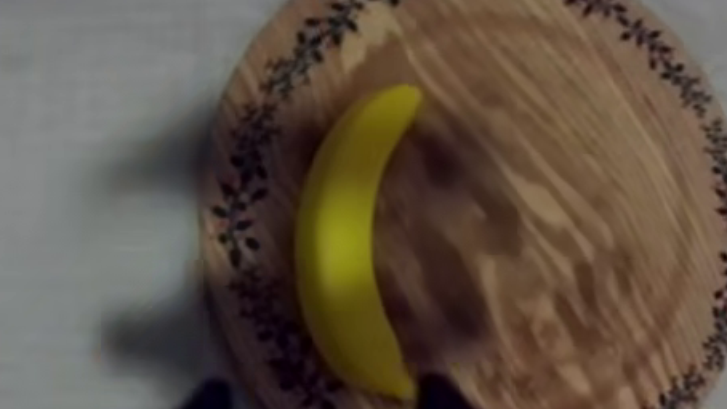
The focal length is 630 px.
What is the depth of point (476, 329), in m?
0.288
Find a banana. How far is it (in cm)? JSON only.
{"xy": [346, 257], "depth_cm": 25.0}
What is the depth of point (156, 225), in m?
0.271
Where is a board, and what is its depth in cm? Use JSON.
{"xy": [564, 193], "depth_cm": 29.8}
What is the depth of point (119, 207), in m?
0.269
